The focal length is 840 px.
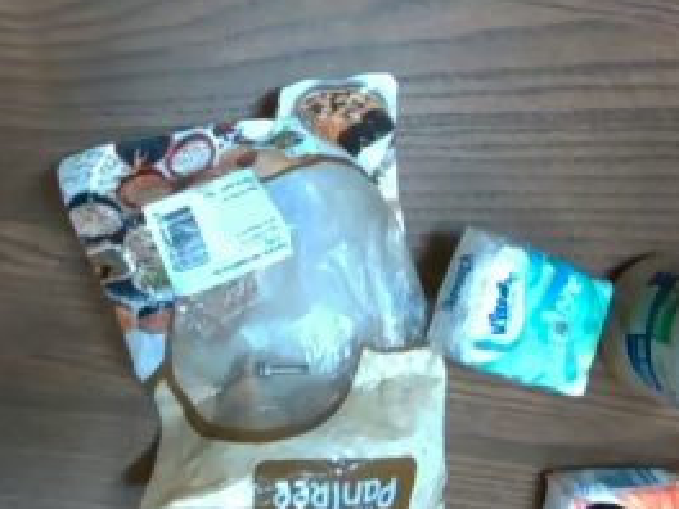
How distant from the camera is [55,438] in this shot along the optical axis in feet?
1.153

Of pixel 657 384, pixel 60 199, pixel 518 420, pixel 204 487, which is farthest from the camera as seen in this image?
pixel 518 420

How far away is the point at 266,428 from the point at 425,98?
0.160m

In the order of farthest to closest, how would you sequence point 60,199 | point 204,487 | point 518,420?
1. point 518,420
2. point 60,199
3. point 204,487

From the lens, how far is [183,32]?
0.354 m

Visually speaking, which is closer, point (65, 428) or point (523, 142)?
point (65, 428)

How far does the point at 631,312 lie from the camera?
0.385 m

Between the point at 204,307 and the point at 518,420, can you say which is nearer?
the point at 204,307

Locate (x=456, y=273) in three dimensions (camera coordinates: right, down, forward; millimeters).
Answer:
(45, 8, 354)

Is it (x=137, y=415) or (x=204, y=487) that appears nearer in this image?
(x=204, y=487)

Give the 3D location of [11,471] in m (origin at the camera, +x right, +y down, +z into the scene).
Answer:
(-0.143, 0.096, 0.348)

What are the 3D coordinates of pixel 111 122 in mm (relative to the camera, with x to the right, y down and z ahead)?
(-98, -57, 348)

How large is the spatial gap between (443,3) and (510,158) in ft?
0.244

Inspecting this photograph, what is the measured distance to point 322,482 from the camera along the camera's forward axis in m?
0.331

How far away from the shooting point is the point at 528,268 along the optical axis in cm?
35.6

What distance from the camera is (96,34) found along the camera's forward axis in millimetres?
344

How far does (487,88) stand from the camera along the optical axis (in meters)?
0.390

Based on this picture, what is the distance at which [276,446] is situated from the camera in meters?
0.332

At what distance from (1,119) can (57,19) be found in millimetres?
49

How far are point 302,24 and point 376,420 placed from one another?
17.1 cm

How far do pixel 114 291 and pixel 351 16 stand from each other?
16.0 cm

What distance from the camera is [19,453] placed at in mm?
348

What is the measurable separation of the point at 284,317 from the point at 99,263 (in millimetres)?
83
